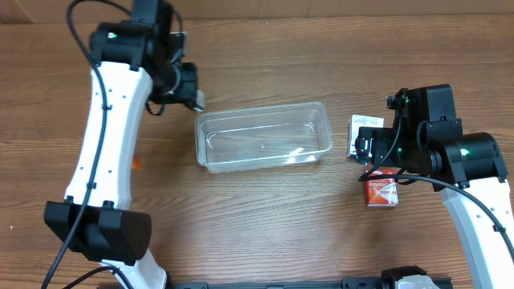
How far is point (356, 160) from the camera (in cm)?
64.8
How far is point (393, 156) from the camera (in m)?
0.608
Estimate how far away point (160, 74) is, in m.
0.556
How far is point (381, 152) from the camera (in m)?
0.624
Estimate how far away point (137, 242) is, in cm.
47.1
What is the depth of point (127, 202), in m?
0.453
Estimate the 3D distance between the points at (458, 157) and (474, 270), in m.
0.135
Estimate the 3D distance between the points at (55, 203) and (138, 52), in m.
0.203
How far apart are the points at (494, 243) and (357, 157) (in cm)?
26.7
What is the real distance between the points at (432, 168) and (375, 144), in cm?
16.8
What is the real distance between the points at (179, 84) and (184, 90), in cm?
1.3
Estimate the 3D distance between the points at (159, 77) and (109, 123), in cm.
14.7
